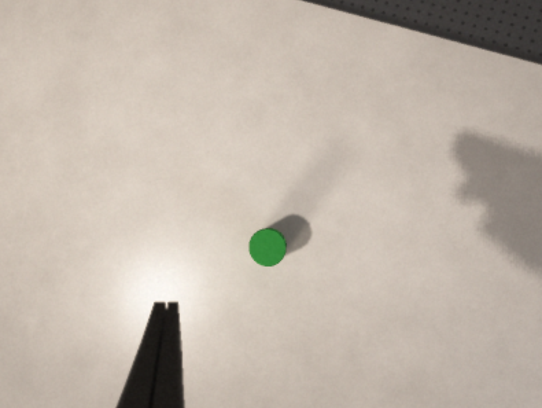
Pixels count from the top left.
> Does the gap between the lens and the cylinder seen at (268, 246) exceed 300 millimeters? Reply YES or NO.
YES.
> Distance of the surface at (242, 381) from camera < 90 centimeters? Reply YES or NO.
YES.
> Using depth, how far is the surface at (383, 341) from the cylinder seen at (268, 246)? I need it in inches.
5.8 inches.
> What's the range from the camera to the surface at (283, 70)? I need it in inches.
17.4 inches.
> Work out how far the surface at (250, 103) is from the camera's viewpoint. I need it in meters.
0.441 meters.
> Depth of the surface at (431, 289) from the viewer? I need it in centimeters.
42.7 centimeters.
